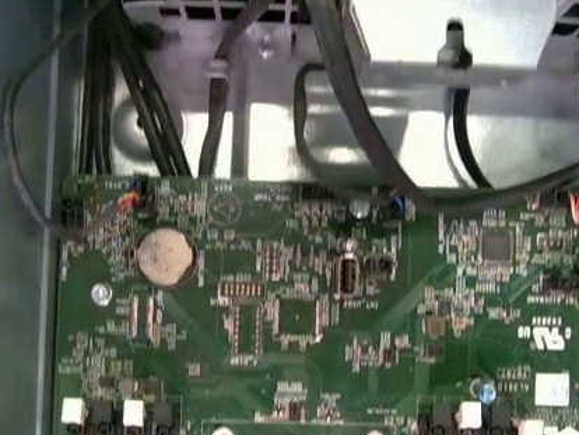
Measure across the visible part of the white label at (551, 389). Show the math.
Actual size ≈ 1.3 cm
Edge pixels: (534, 389), (569, 389)
Size in the image = 569 - 534 = 35 px
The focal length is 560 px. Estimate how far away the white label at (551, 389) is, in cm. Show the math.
Depth = focal length · actual size / size in the image = 560 · 1.3 / 35 = 20.8 cm
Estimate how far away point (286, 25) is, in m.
0.21
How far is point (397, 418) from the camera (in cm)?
20.6
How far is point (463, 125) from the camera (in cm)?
21.4
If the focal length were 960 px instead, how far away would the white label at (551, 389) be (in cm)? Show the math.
Depth = focal length · actual size / size in the image = 960 · 1.3 / 35 = 35.7 cm
